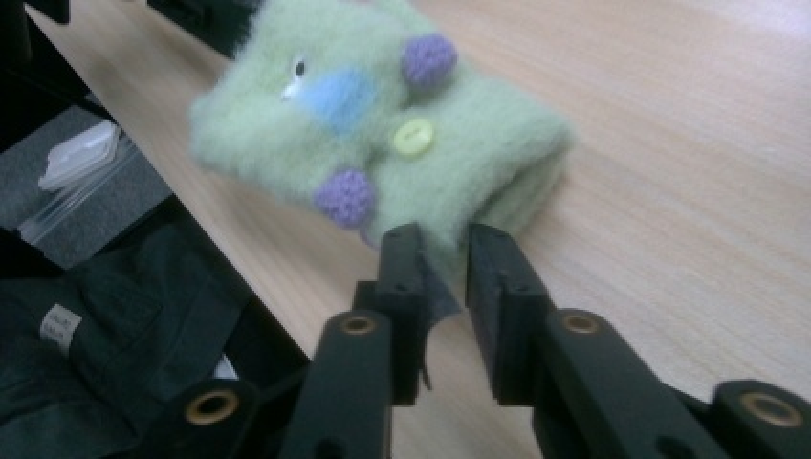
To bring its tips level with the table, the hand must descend 2.5 cm.
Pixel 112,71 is 0.0 cm above the table.
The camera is 12.8 cm above the table.
